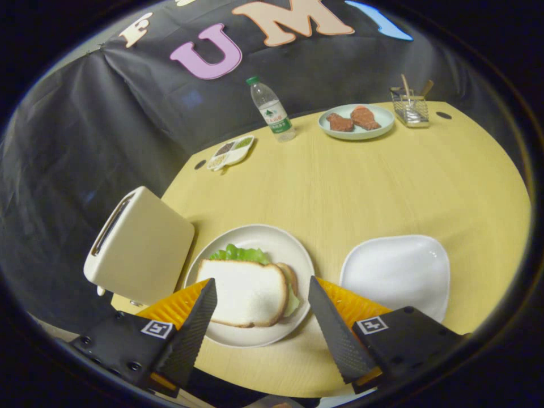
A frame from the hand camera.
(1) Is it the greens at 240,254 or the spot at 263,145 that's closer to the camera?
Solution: The greens at 240,254.
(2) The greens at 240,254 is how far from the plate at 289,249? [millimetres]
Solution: 73 mm.
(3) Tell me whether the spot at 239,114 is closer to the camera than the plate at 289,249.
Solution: No.
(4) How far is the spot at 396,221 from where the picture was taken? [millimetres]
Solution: 227 mm.
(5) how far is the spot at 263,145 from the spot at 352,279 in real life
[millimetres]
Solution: 482 mm.
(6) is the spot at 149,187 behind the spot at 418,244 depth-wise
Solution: Yes.
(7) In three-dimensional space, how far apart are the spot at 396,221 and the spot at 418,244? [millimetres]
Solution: 58 mm.
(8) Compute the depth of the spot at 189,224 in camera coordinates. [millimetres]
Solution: 358 mm.
